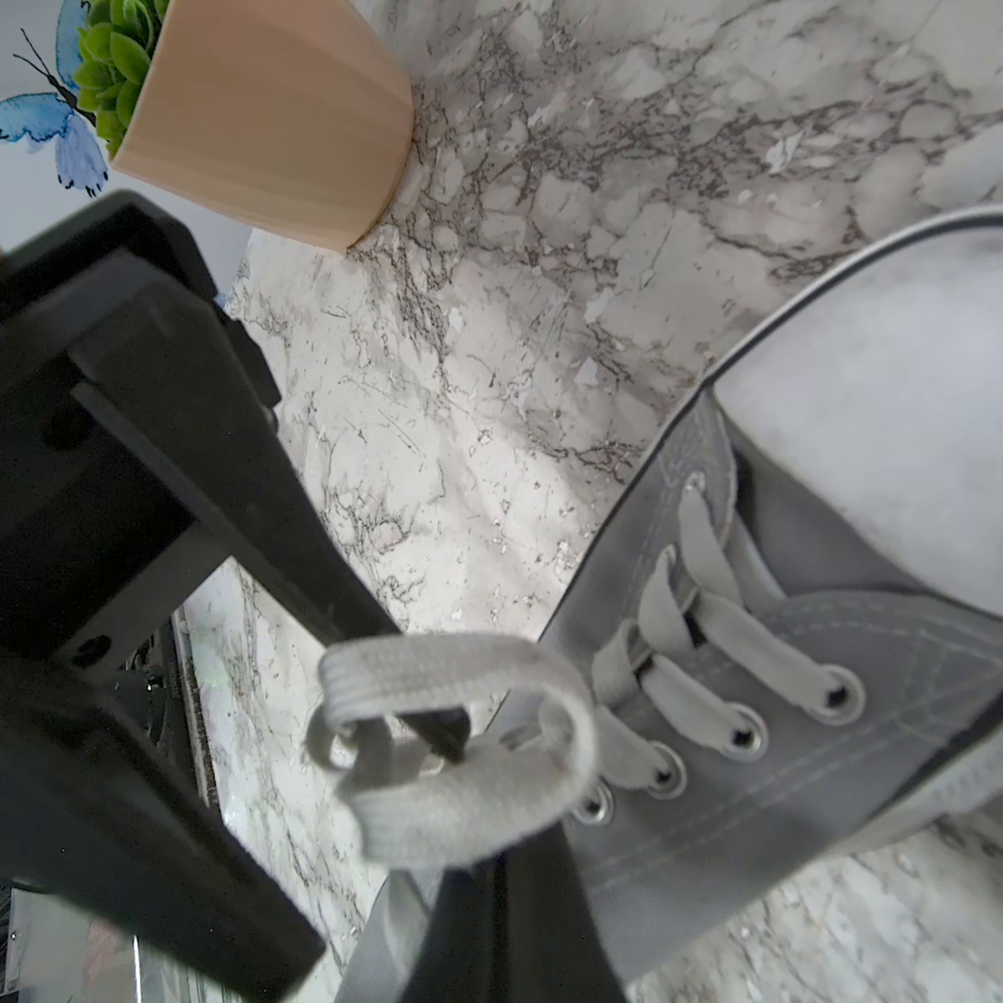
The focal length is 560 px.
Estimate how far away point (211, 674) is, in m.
0.397
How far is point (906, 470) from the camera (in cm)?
8.9
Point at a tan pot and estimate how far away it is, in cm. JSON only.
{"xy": [273, 116], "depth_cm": 26.5}
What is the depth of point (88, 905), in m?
0.079
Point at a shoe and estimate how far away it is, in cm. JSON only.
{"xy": [903, 552], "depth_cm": 8.8}
